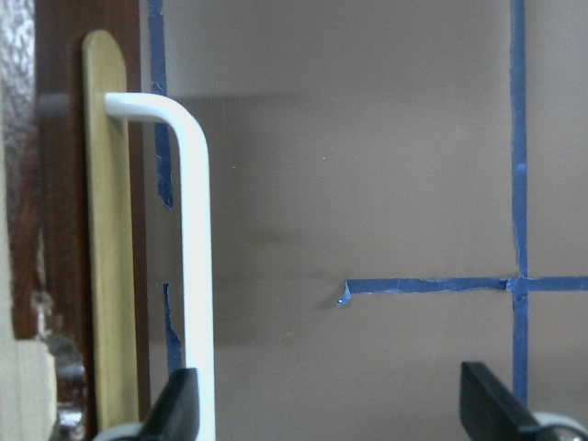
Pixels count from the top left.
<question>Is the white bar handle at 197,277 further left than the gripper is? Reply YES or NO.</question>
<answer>YES</answer>
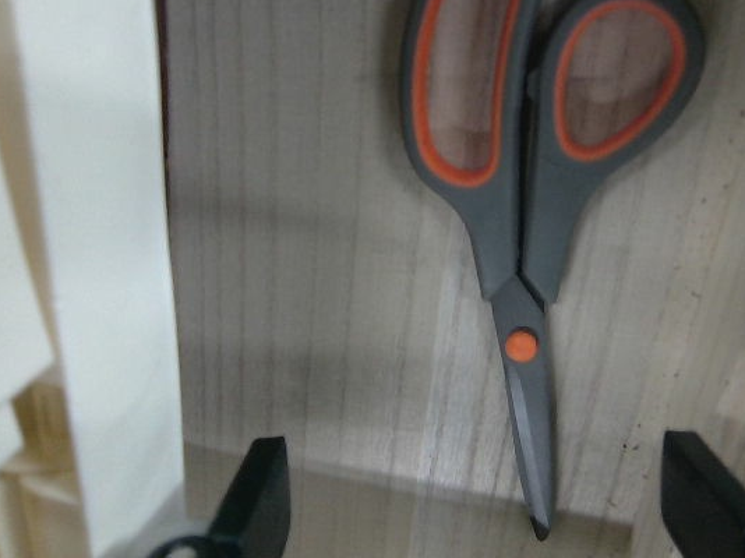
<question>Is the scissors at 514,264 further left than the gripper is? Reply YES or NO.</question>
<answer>NO</answer>
